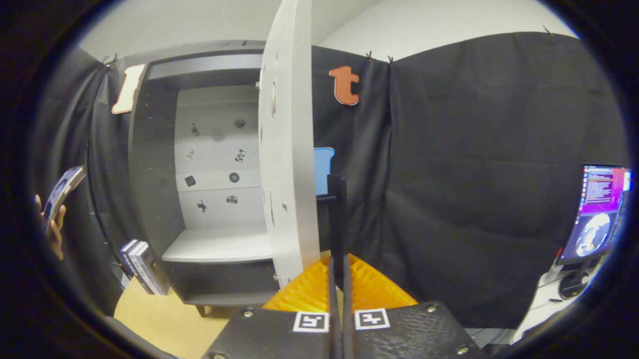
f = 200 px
How far does the camera sit from pixel 222,211? No need to be exact.

around 689 mm

Let me know the depth of pixel 226,174. No need to be exact.

around 689 mm

Point to a bare shelf, then give the depth in millimeters. If it isn't there, say "can't see it".

220,244, 539 mm

